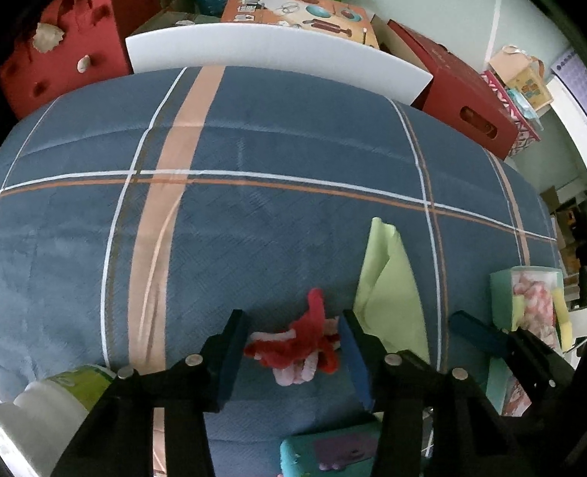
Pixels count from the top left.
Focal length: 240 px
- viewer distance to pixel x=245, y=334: 0.11m.
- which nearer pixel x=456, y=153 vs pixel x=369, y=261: Pixel x=369, y=261.
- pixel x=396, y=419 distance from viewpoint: 0.05m.
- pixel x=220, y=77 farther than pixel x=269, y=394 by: 0.07m.
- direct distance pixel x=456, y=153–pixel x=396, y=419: 0.30m.
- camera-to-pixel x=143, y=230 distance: 0.12m.
